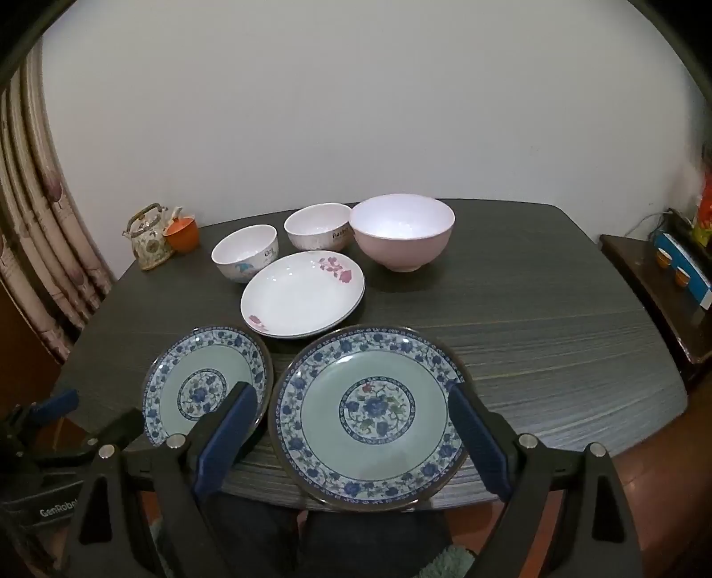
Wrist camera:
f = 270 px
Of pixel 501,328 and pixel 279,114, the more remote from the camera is pixel 279,114.
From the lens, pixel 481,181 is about 21.0 inches away.
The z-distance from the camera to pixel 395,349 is 11.3 inches.
